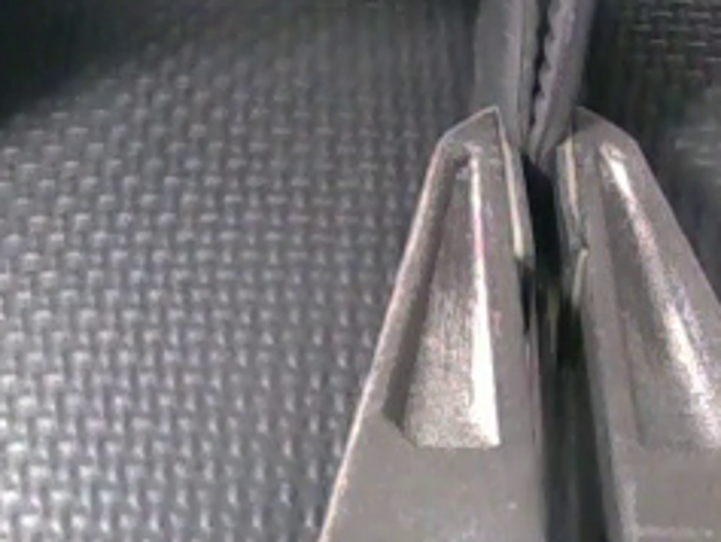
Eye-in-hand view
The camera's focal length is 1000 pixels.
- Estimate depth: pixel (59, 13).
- 14.5cm
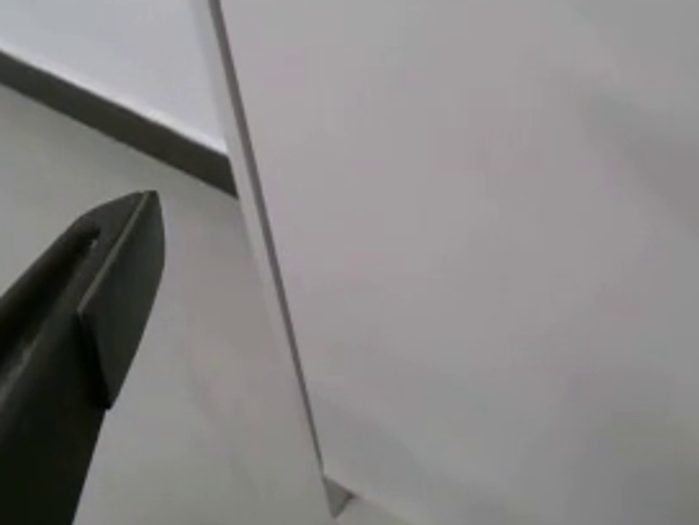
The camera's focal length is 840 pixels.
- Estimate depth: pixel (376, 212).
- 38.6cm
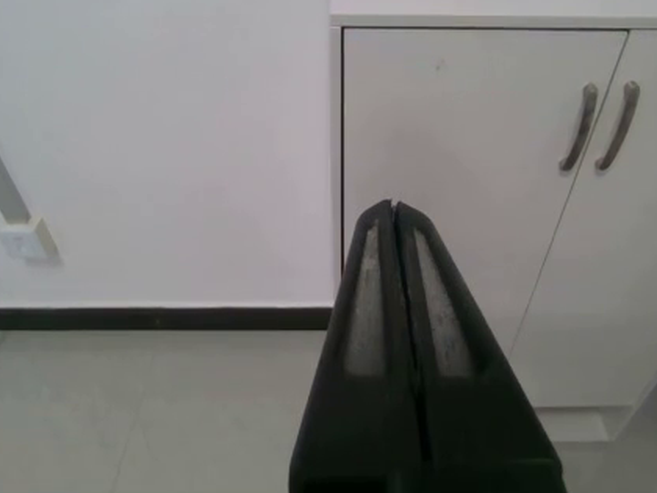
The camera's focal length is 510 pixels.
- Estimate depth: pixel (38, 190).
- 102.5cm
